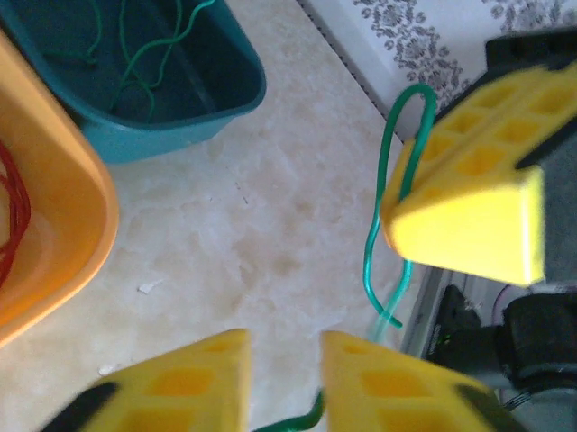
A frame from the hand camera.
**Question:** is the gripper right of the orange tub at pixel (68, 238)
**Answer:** Yes.

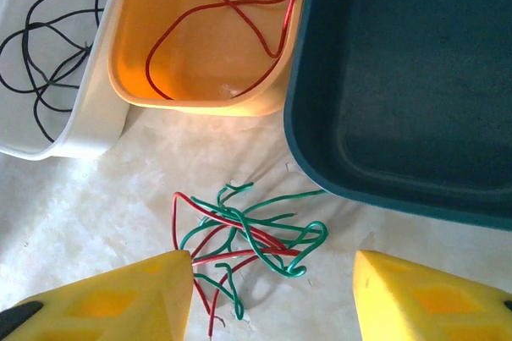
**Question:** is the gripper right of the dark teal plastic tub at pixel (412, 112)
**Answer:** No.

